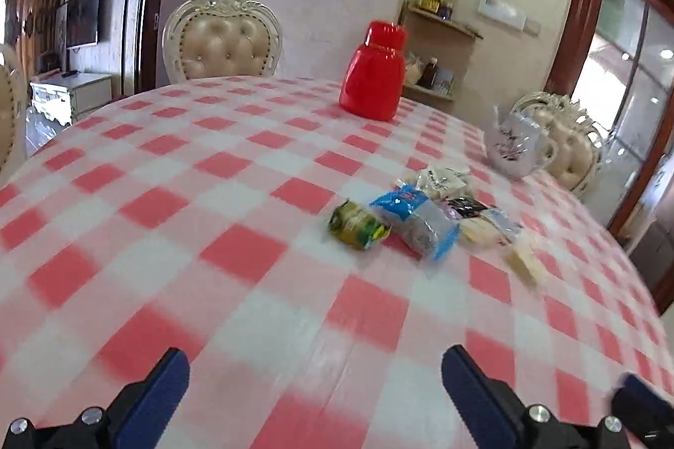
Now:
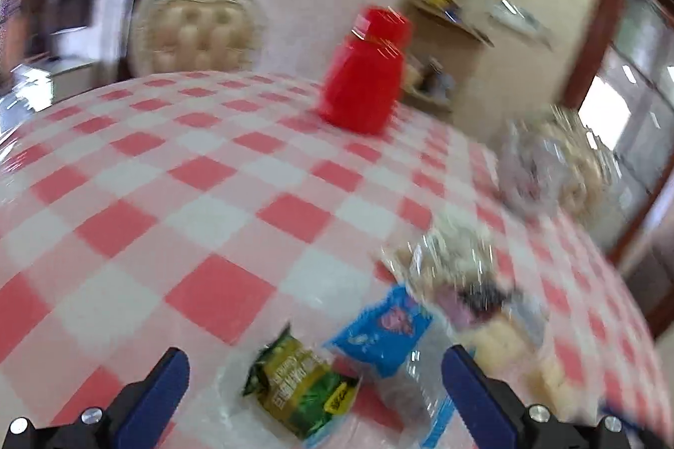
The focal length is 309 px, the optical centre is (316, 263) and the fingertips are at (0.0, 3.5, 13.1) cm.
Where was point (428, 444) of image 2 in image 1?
[435, 258]
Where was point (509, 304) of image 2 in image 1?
[488, 210]
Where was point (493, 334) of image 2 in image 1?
[473, 222]
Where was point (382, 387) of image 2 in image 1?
[403, 229]
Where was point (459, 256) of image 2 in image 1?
[447, 181]
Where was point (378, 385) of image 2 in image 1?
[400, 228]
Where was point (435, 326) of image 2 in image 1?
[429, 202]
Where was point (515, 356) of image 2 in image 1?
[492, 236]
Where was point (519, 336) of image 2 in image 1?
[496, 228]
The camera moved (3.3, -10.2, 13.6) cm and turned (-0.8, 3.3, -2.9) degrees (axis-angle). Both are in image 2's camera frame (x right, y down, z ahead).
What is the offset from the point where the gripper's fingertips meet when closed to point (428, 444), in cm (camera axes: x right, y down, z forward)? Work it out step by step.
Match in image 1: (435, 258)
Lens distortion: too large to triangulate
Depth by eye ≈ 14.1 cm
Right of the camera ≈ 6.2 cm
Down from the camera ≈ 10.0 cm
Offset = (right, down, depth) - fingertips = (6.2, 10.0, 14.1) - (0.0, 3.5, 13.1) = (6.2, 6.5, 1.0) cm
Would the fingertips close on that exact spot? no
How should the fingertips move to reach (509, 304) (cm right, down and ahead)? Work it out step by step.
Match in image 1: (488, 210)
Lens distortion: too large to triangulate
Depth by eye ≈ 23.9 cm
Right of the camera ≈ 17.6 cm
Down from the camera ≈ 3.7 cm
Offset = (right, down, depth) - fingertips = (17.6, 3.7, 23.9) - (0.0, 3.5, 13.1) = (17.6, 0.2, 10.8) cm
Would the fingertips close on that exact spot? no
